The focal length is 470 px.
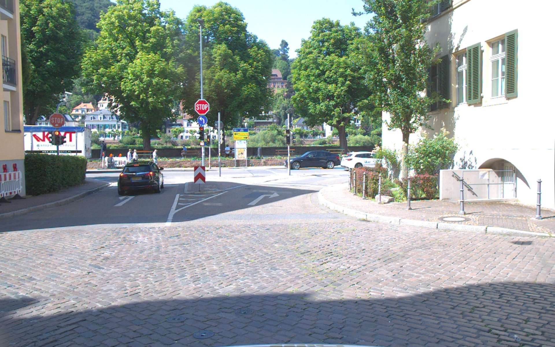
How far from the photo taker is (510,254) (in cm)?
753

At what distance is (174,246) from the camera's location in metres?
8.37

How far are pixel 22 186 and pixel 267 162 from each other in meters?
28.6

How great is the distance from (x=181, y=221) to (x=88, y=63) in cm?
3762

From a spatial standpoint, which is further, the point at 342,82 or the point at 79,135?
the point at 342,82

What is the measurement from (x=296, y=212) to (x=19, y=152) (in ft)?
42.2

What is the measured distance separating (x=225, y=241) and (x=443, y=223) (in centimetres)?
515

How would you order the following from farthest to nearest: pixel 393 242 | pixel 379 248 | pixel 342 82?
pixel 342 82 > pixel 393 242 > pixel 379 248

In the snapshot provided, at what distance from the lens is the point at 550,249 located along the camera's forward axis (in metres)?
7.77

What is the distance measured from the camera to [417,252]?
7651mm

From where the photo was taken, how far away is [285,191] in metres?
20.9

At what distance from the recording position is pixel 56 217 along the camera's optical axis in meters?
13.4

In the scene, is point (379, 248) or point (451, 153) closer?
point (379, 248)

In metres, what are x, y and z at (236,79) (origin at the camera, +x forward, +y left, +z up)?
(46.36, 4.49, 8.67)

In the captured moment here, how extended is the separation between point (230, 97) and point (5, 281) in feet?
150

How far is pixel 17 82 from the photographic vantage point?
63.2 feet

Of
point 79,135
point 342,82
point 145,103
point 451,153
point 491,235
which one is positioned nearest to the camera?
point 491,235

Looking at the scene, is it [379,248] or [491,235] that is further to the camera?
[491,235]

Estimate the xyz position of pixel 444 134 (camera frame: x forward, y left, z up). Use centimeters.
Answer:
(1586, -552, 118)

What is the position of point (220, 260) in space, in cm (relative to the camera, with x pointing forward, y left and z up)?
(709, 93, -130)

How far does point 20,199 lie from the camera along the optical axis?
57.9ft

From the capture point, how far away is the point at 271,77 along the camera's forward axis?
167 feet

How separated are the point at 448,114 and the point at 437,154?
2617mm
